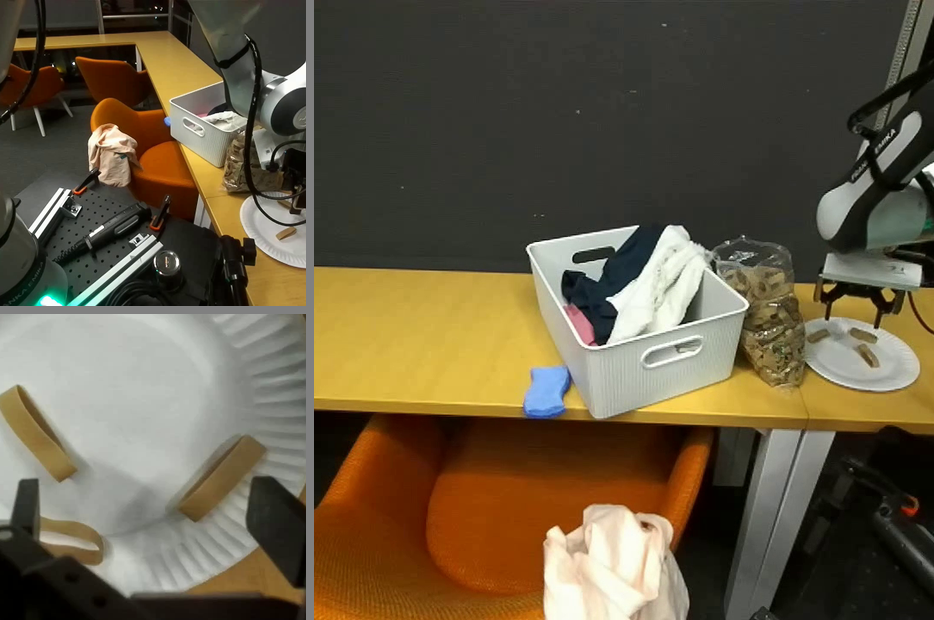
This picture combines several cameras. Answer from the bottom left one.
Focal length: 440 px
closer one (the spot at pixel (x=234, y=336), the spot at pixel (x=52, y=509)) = the spot at pixel (x=234, y=336)
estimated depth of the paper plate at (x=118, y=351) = 21.5 centimeters
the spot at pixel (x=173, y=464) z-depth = 24.7 centimeters
